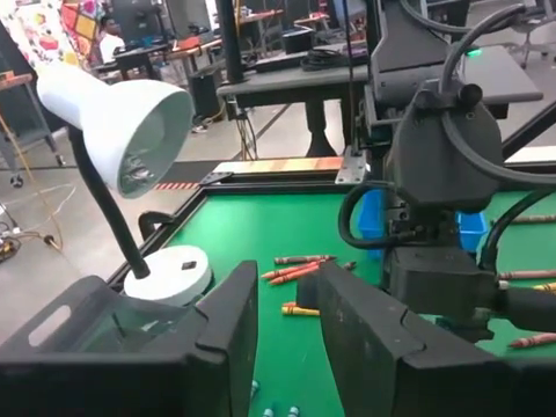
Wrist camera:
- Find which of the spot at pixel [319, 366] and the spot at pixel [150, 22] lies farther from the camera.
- The spot at pixel [150, 22].
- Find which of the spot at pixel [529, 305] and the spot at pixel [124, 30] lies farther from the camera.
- The spot at pixel [124, 30].
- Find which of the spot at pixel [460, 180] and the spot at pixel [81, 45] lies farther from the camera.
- The spot at pixel [81, 45].
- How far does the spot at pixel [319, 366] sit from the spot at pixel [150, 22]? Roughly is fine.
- 4.4 m.
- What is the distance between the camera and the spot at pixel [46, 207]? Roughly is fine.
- 3.2 m.
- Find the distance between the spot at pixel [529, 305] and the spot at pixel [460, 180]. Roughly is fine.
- 0.1 m.
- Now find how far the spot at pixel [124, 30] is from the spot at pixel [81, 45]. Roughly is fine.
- 1.9 m.
